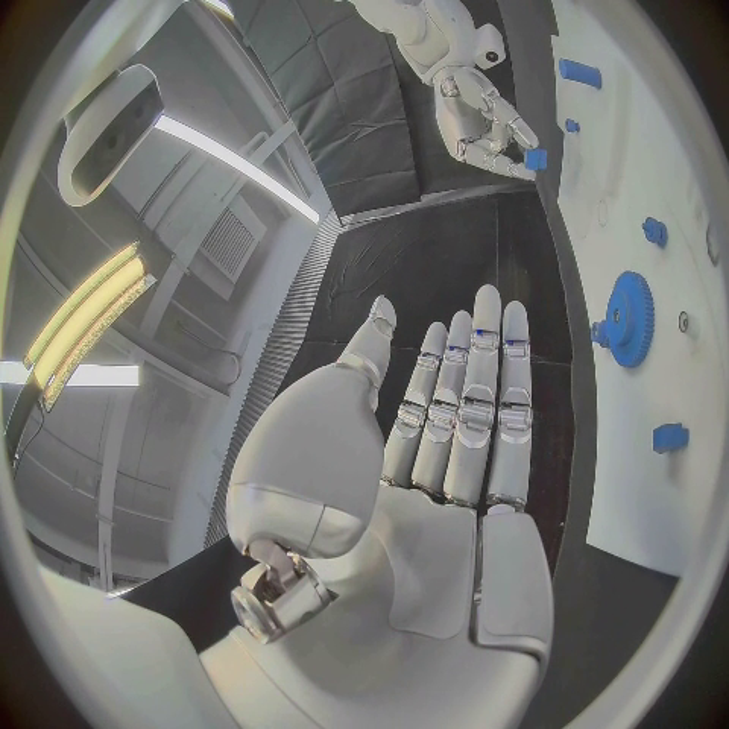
What's the depth of point [421, 213] in this frame? Answer in a sentence.
It's 108.0 cm away.

Measure the straight-line distance from point [248, 225] to point [401, 217]. Tell me briefly.
Around 153.6 cm.

Depth to point [401, 217], please. Tell me briefly.
About 115.7 cm.

In the actual world, point [340, 236] is how far from point [252, 334]? Tell me briefly.
104.5 cm or so.

